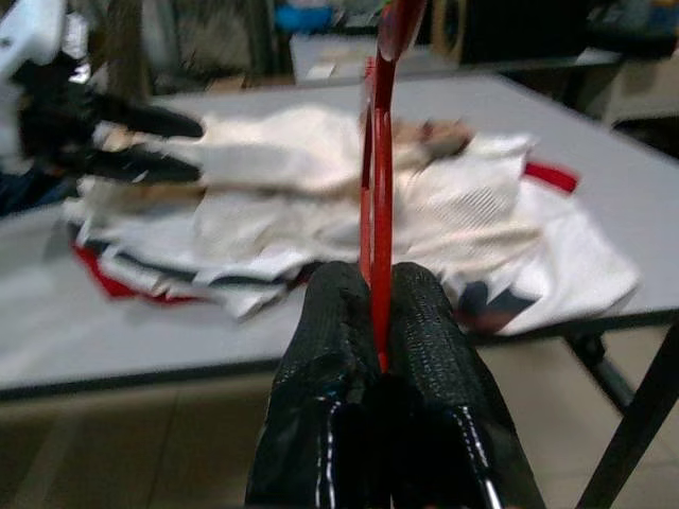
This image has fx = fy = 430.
> Going by depth from the camera, is pixel (x=435, y=311) the nearer one relative to pixel (x=65, y=153)? (yes/no)
Yes.
> Going by depth from the camera, is pixel (x=369, y=367) the nearer one relative to pixel (x=135, y=158)? (yes/no)
Yes.
> Using depth, how far is pixel (x=94, y=161) from pixel (x=369, y=367)?
11.1 in.
> Give the depth of pixel (x=148, y=286) relative to the camera.
11.4 in.
> Straight-line distance, pixel (x=65, y=153) to pixel (x=148, y=286)?
3.9 in.
> Please tell me the depth of pixel (x=21, y=332) as seen from the camera.
11.3 in.
> Taking depth into account, what's the distance between pixel (x=135, y=158) and pixel (x=21, y=332)?
5.5 in.
